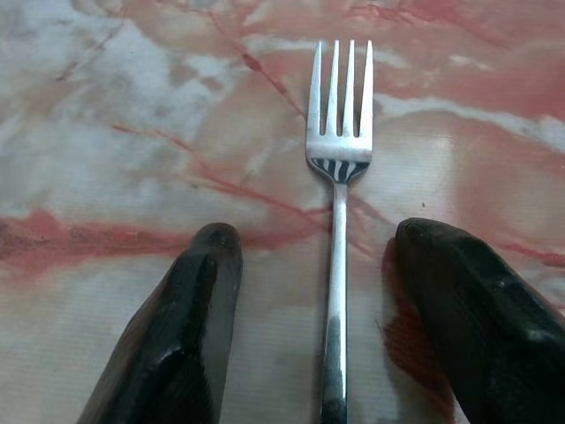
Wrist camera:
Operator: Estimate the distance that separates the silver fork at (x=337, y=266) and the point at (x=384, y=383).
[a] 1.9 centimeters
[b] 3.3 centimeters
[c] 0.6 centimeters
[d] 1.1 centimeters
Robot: [b]
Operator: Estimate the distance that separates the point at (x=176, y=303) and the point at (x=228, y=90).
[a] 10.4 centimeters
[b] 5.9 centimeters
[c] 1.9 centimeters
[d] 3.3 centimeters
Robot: [a]
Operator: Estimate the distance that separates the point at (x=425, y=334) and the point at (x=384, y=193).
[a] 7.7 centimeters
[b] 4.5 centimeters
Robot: [b]
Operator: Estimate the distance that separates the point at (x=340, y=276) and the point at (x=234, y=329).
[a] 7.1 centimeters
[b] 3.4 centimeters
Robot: [b]
